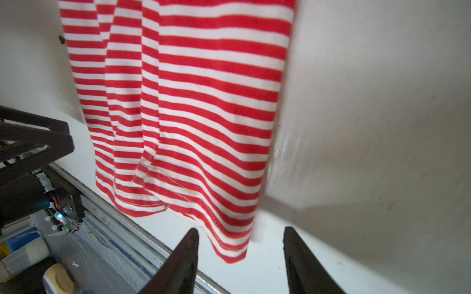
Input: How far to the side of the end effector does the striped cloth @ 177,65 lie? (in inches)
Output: That's 1.4 in left.
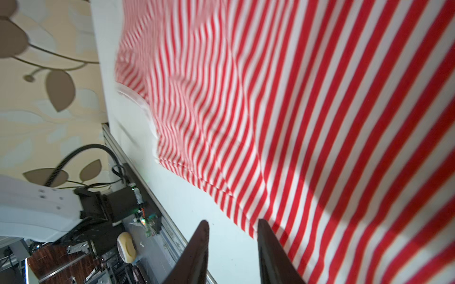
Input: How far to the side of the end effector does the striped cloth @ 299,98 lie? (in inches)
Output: That's 1.8 in right.
